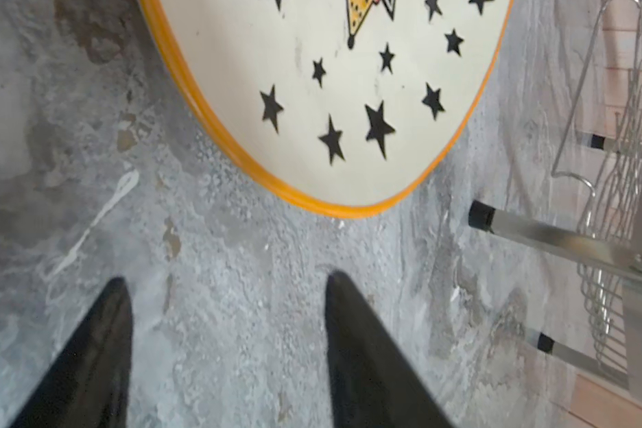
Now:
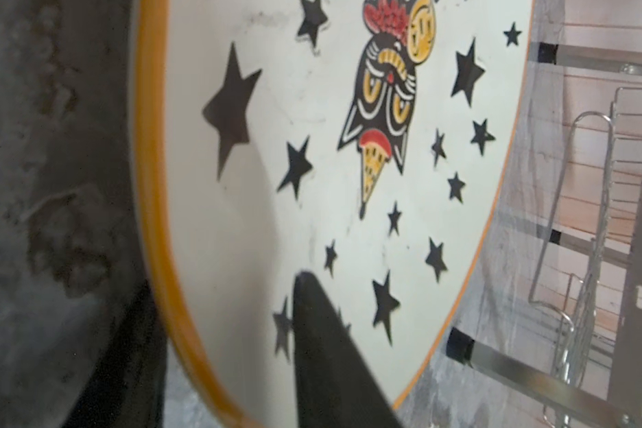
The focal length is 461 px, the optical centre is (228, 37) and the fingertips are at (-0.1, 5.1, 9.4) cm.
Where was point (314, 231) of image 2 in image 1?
[300, 43]
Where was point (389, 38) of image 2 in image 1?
out of view
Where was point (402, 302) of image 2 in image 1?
[397, 130]
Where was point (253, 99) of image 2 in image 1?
out of view
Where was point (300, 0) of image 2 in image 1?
out of view
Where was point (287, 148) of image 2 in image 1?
out of view
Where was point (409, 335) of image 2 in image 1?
[404, 156]
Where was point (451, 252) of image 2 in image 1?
[449, 98]
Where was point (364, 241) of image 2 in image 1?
[354, 69]
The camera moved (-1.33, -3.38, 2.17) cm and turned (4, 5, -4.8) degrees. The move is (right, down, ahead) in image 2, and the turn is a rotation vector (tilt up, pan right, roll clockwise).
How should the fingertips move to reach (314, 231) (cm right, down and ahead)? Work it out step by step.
In image 1: (300, 43)
Lens distortion: small, but non-square pixels can throw off triangulation
Depth by eye: about 11.9 cm
Right of the camera: about 2.2 cm
Down from the camera: about 4.7 cm
From the fingertips = (right, down, depth) - fingertips = (2.2, 4.7, 11.9) - (-0.1, 5.1, 9.4) = (2.3, -0.4, 2.5) cm
Is that point where the fingertips would close? no
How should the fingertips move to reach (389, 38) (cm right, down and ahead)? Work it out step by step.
In image 1: out of view, so can't triangulate
Depth by eye: about 14.8 cm
Right of the camera = (x - centre x) * depth / focal length = (389 - 228) * 14.8 / 461 = 5.2 cm
Down from the camera = (y - centre y) * depth / focal length = (38 - 37) * 14.8 / 461 = 0.0 cm
From the fingertips = (right, down, depth) - fingertips = (5.2, 0.0, 14.8) - (-0.1, 5.1, 9.4) = (5.3, -5.1, 5.4) cm
Is that point where the fingertips would close? no
